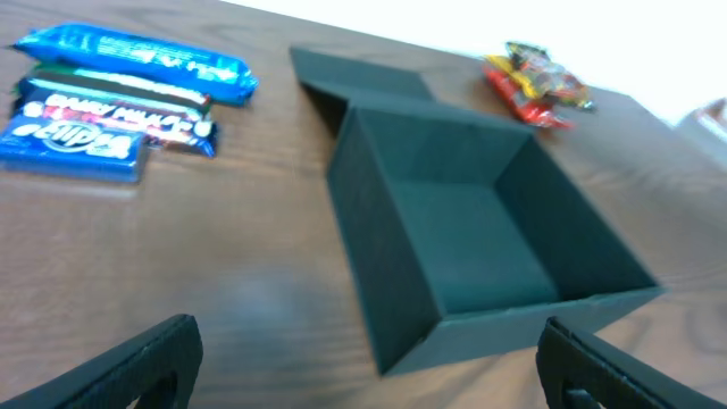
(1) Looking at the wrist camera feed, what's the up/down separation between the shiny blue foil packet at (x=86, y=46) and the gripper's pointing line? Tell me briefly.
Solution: Roughly 5.7 centimeters up.
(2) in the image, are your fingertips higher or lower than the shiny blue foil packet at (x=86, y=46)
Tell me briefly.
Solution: The fingertips are lower in the image.
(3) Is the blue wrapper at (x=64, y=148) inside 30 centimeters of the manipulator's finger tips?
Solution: yes
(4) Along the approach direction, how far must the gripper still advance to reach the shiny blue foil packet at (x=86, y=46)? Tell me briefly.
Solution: 25.2 centimeters forward.
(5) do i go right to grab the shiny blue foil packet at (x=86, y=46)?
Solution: no
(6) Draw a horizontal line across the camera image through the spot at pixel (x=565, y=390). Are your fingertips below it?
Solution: No.
